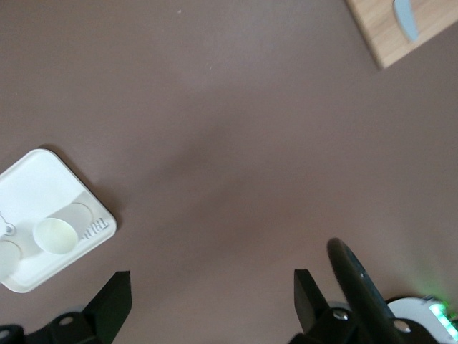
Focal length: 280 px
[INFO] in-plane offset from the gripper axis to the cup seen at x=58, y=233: 29.5cm left; 8.6cm down
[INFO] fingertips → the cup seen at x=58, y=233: 44.7cm
